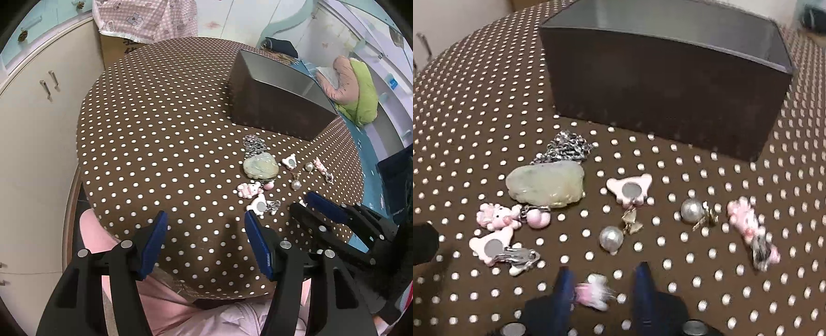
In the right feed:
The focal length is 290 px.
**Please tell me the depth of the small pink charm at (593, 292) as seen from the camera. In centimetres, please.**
Its depth is about 11.8 centimetres.

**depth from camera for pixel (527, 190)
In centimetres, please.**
Somewhere near 14.8 centimetres.

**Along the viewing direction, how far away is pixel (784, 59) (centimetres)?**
It's about 14.1 centimetres away.

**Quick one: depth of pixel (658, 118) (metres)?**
Estimated at 0.174 metres.

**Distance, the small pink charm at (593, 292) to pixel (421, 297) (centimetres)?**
Just about 9.5 centimetres.

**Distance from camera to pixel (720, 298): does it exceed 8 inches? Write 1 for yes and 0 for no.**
0

